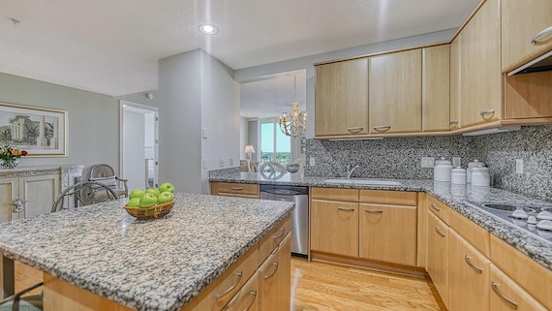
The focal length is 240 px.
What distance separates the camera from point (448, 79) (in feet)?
7.44

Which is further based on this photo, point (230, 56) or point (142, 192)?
point (230, 56)

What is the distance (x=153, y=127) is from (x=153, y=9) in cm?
467

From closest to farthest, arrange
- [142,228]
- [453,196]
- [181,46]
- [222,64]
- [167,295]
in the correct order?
[167,295] → [142,228] → [453,196] → [181,46] → [222,64]

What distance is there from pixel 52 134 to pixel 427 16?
5340 mm

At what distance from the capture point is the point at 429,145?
2.64 metres

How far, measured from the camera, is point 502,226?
42.9 inches

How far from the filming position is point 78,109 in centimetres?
409

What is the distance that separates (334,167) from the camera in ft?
9.79

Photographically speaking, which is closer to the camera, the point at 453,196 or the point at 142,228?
the point at 142,228

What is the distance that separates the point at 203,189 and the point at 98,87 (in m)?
3.10

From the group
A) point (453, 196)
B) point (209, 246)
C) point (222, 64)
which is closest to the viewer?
point (209, 246)

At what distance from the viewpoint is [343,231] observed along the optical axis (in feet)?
7.90

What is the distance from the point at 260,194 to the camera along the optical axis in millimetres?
2662

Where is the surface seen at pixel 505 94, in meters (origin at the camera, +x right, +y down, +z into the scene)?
(1.35, -0.37, 1.48)

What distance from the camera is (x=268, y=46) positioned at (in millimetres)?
2668

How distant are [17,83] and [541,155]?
5904 millimetres

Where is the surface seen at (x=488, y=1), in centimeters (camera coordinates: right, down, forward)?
(135, -99, 158)

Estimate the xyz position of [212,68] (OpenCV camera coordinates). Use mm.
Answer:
(-789, -1073, 2878)

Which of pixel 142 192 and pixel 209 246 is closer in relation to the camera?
pixel 209 246

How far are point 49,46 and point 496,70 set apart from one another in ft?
13.3

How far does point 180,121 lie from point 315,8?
6.16 feet

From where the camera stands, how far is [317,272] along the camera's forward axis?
236cm
